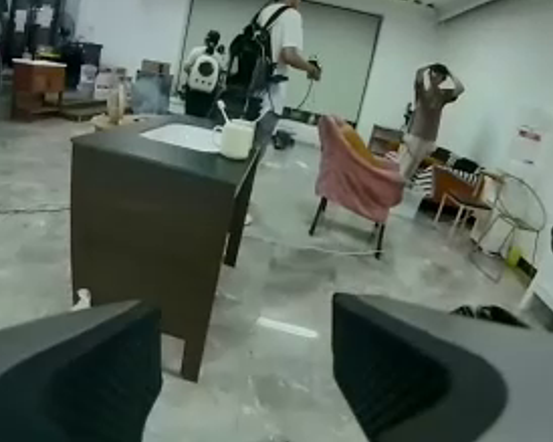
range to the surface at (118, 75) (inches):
169.8
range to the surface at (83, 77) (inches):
167.6
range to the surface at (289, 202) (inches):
109.3
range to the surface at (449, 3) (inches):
143.1
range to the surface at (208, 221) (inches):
29.8
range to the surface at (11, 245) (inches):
49.5
